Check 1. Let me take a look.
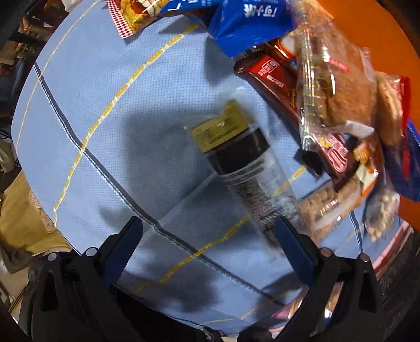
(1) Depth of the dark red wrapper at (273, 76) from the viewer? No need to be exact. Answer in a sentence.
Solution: The camera sees the dark red wrapper at (273, 76) at a depth of 0.09 metres.
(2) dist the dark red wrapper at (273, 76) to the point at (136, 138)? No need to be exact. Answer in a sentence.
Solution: Taking depth into account, the dark red wrapper at (273, 76) and the point at (136, 138) are 0.11 metres apart.
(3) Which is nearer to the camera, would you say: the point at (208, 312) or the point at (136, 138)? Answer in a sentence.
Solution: Of the point at (208, 312) and the point at (136, 138), nearest the camera position is the point at (136, 138).
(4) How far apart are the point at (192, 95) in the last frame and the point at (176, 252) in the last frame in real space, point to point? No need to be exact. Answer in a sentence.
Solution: The direct distance between the point at (192, 95) in the last frame and the point at (176, 252) in the last frame works out to 0.14 metres.
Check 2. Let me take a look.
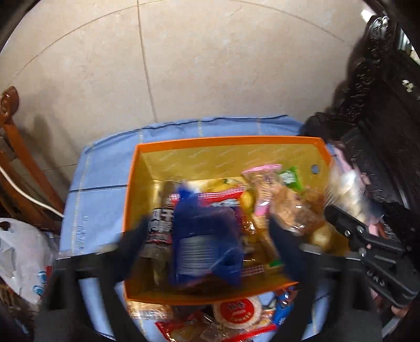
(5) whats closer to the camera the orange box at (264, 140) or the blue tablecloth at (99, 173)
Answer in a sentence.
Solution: Of the orange box at (264, 140) and the blue tablecloth at (99, 173), nearest the camera position is the orange box.
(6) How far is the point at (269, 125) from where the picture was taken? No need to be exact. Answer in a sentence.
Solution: Relative to the camera, the point at (269, 125) sits at a depth of 0.40 metres.
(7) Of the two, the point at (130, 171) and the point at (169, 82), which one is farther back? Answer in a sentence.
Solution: Of the point at (130, 171) and the point at (169, 82), the one with the larger depth is the point at (169, 82).
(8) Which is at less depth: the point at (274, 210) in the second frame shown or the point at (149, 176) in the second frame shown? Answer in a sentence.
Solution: Comparing the point at (274, 210) in the second frame shown and the point at (149, 176) in the second frame shown, the smaller distance from the camera belongs to the point at (274, 210) in the second frame shown.
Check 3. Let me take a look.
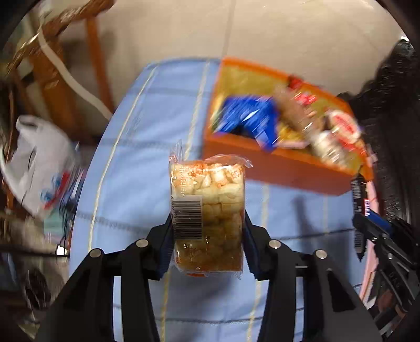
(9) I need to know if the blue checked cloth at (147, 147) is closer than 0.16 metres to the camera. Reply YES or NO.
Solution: NO
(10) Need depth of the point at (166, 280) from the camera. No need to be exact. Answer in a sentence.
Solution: The z-distance from the camera to the point at (166, 280) is 0.23 metres.
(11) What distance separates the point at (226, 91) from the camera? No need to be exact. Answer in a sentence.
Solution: The z-distance from the camera to the point at (226, 91) is 0.35 metres.
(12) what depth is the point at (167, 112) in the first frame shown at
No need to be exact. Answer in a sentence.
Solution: In camera coordinates, the point at (167, 112) in the first frame shown has a depth of 0.11 metres.
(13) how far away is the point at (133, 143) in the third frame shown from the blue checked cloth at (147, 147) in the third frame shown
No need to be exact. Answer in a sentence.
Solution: From the blue checked cloth at (147, 147) in the third frame shown to the point at (133, 143) in the third frame shown it is 0.04 metres.
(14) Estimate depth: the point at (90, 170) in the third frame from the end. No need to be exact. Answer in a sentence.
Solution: The point at (90, 170) in the third frame from the end appears at a camera distance of 0.12 metres.
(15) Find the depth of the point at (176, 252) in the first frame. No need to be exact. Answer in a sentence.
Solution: Measured from the camera, the point at (176, 252) in the first frame is 0.14 metres away.
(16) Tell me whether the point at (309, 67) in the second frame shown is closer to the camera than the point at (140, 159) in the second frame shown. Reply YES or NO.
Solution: NO
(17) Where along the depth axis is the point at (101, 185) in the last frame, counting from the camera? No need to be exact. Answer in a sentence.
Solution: The z-distance from the camera to the point at (101, 185) in the last frame is 0.28 metres.
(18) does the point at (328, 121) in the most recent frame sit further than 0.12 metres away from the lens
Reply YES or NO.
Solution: YES
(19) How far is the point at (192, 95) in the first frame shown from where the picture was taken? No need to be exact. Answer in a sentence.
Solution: Looking through the camera, the point at (192, 95) in the first frame shown is about 0.11 metres away.
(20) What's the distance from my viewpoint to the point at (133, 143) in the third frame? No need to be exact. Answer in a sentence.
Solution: The depth of the point at (133, 143) in the third frame is 0.32 metres.
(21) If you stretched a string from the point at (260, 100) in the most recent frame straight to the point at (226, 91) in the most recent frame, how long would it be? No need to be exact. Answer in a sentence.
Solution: A straight line from the point at (260, 100) in the most recent frame to the point at (226, 91) in the most recent frame would be 0.16 metres long.
